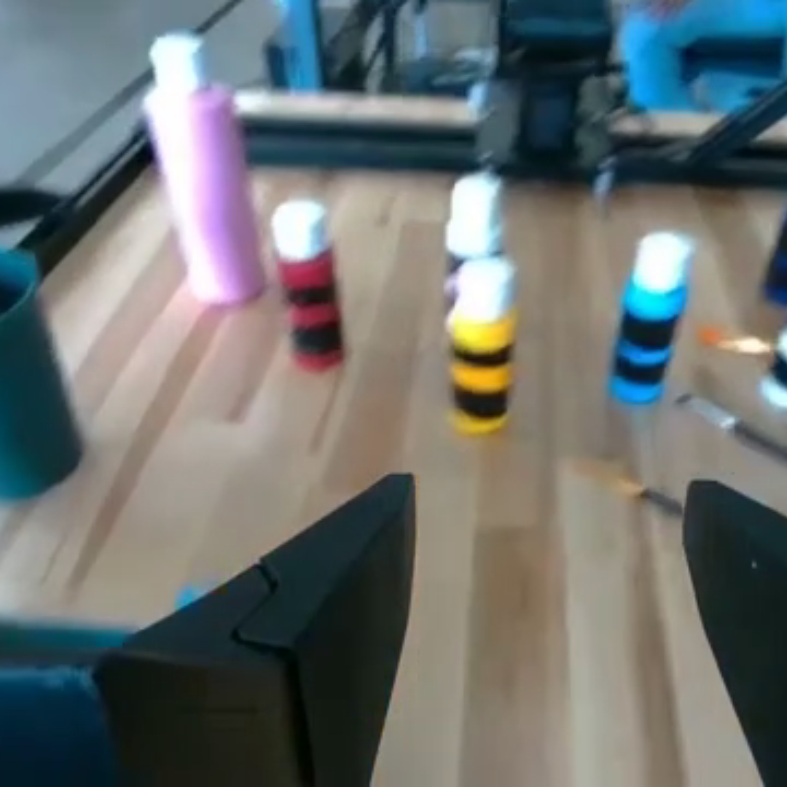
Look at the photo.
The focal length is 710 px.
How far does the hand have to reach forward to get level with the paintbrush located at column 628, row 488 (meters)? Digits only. 0.24
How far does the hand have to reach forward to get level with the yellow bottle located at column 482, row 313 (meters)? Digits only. 0.25
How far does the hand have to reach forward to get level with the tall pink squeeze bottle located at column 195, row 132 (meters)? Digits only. 0.34
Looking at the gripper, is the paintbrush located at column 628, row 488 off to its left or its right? right
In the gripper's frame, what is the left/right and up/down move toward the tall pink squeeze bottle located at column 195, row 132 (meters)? left: 0.19 / up: 0.06
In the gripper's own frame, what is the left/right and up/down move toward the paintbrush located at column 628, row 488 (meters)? right: 0.06 / down: 0.12
